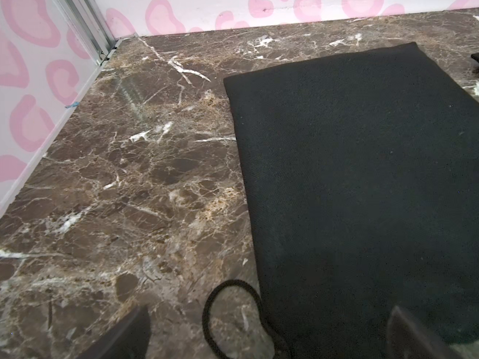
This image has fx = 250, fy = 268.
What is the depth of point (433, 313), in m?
0.125
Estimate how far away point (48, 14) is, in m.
0.331
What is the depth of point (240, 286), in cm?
15.6
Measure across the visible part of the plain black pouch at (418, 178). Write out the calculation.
Physical span: about 24.7 cm
Edge pixels: (389, 48), (456, 342)
Apparent span = sqrt((456 - 389)^2 + (342 - 48)^2) = 302 px
